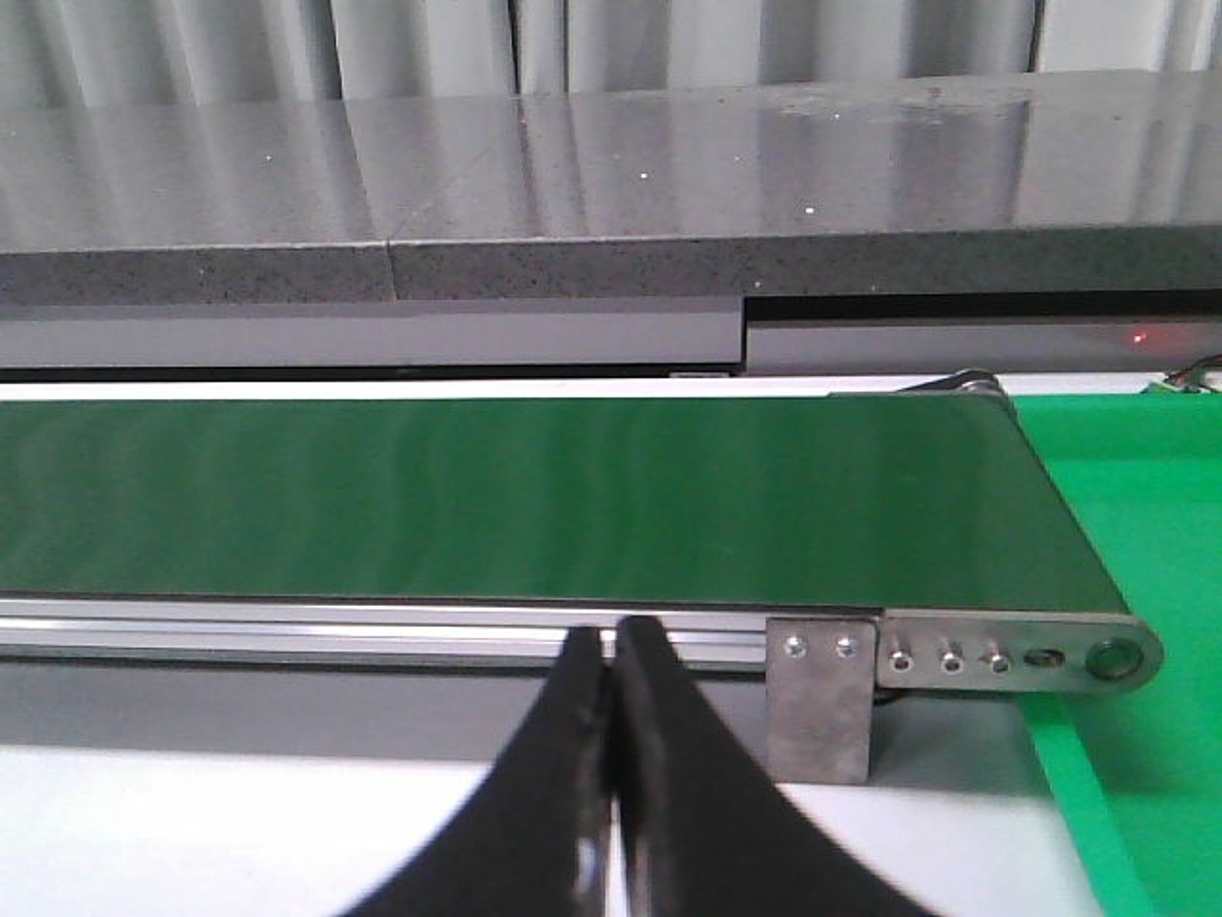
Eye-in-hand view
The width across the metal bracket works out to 33 mm.
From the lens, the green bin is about 314 mm away.
